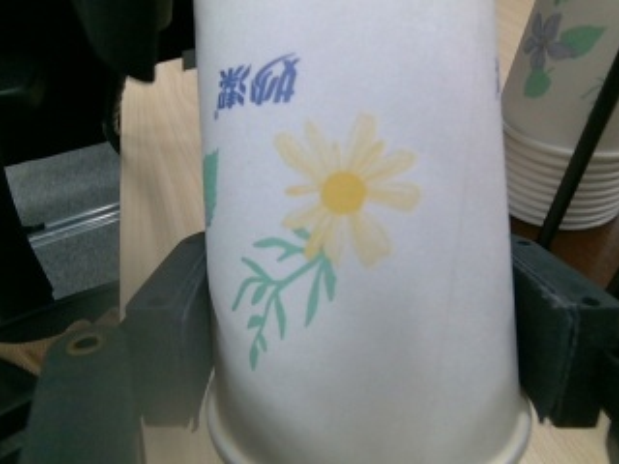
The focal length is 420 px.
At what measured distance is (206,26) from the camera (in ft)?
0.20

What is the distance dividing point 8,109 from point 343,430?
1.206 feet

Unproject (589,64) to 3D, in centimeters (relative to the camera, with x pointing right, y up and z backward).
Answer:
(10.5, 6.3, -15.4)

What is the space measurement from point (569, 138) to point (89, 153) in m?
1.85

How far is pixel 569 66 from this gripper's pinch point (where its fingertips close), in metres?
0.12

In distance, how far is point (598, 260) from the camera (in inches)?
7.51

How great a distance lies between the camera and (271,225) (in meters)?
0.06

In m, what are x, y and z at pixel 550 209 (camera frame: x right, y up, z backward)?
(0.105, 0.010, -0.180)

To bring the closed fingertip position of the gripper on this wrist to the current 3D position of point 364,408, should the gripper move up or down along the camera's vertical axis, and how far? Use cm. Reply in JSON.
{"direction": "down", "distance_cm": 1.6}

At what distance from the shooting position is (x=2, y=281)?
44.9 centimetres

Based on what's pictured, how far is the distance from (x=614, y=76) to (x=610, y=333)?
0.11 m

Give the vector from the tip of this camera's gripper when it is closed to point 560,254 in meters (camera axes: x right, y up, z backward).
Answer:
(0.107, -0.004, -0.083)

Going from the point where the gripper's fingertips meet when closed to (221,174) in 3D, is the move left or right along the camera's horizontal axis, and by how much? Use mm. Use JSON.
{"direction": "left", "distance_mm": 23}

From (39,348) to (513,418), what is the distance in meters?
0.32

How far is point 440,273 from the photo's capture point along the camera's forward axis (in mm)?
53

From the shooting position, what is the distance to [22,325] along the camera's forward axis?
402mm

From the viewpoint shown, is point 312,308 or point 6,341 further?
point 6,341

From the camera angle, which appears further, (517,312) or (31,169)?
(31,169)

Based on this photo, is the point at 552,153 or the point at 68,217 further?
the point at 68,217

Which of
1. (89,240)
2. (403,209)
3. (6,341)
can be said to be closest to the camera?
(403,209)

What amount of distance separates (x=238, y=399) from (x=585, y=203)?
19.3 centimetres

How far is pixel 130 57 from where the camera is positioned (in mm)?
78

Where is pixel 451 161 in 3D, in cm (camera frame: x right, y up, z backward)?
(1.8, 0.9, -5.3)

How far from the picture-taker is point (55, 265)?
4.178ft

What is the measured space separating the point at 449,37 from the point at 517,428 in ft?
0.19

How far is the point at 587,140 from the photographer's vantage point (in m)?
0.15

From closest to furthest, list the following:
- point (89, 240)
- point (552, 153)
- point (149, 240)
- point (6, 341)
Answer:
point (552, 153)
point (149, 240)
point (6, 341)
point (89, 240)
